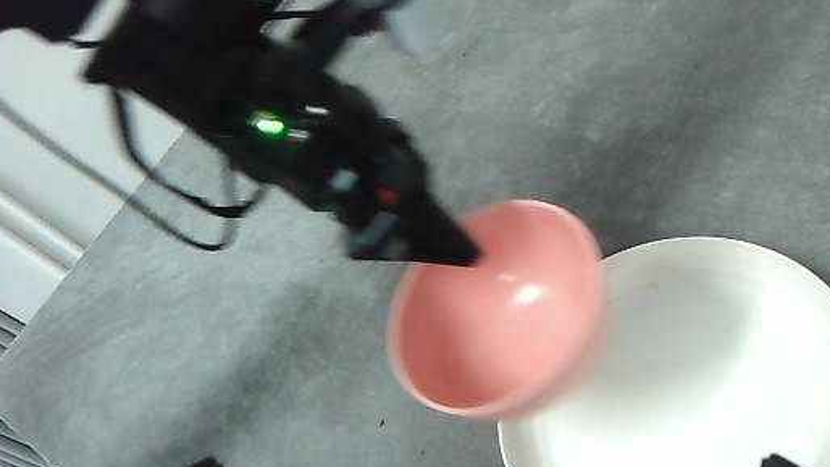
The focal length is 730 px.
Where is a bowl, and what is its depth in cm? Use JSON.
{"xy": [494, 333], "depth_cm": 43.4}
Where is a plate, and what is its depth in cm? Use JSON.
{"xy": [688, 403], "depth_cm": 40.8}
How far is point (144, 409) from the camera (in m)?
0.602
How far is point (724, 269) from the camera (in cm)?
43.3
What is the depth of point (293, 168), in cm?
34.5
